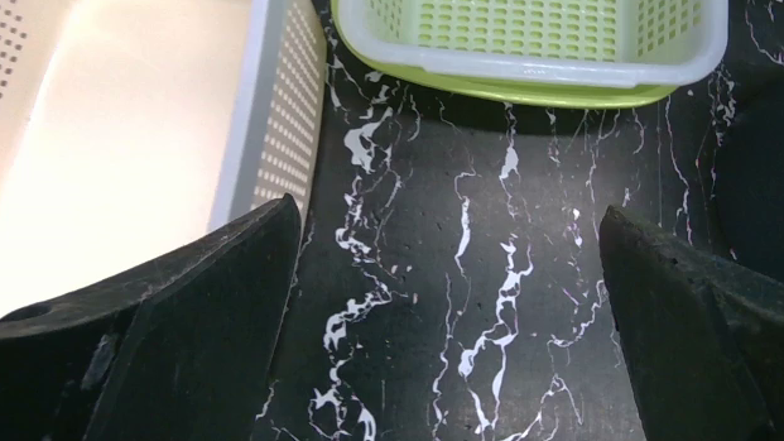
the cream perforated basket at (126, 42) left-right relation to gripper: left
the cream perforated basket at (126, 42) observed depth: 0.47 meters
